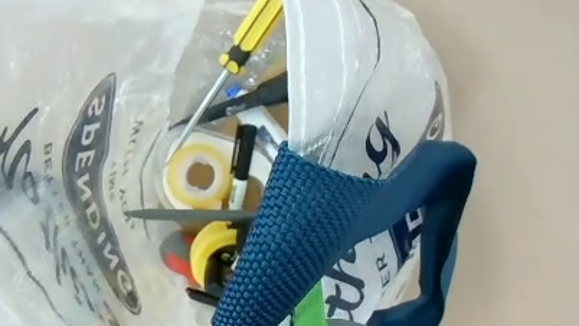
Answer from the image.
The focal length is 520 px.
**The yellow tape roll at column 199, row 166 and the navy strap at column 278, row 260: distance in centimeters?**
30.3 cm

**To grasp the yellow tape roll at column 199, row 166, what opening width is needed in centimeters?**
4.8 cm

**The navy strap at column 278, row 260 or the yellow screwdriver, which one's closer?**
the navy strap

